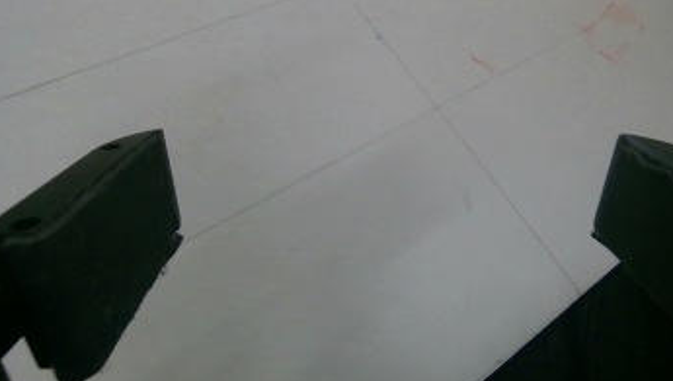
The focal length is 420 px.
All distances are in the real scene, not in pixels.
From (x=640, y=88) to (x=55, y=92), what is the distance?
299 millimetres

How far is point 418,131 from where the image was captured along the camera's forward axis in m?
0.202

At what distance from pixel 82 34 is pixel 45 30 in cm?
1.6

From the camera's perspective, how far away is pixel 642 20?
253mm

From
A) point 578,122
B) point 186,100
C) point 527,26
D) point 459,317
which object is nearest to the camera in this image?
point 459,317

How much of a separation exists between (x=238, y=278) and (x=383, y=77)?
0.119m

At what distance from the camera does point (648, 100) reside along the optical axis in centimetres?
22.8

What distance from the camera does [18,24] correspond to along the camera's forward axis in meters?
0.199

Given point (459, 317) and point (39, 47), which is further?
point (39, 47)

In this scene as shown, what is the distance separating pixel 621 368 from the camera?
169 millimetres

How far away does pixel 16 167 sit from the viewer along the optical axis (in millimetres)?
173

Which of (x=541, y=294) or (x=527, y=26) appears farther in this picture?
(x=527, y=26)

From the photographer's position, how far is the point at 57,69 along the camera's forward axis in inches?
7.56

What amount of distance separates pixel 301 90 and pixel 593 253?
156 mm

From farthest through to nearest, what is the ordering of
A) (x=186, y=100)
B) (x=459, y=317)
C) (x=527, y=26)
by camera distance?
1. (x=527, y=26)
2. (x=186, y=100)
3. (x=459, y=317)

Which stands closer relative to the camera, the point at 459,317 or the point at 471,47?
the point at 459,317

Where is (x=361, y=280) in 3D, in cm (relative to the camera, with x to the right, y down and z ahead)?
(1.1, 3.6, 17.2)

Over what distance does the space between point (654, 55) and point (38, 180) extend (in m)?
0.327

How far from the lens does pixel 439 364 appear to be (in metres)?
0.163

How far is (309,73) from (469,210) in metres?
0.100

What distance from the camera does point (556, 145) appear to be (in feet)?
0.686

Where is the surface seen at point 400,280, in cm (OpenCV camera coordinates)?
(2.7, 3.7, 17.4)

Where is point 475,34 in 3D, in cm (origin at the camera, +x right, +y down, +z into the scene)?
(7.7, -8.7, 23.0)
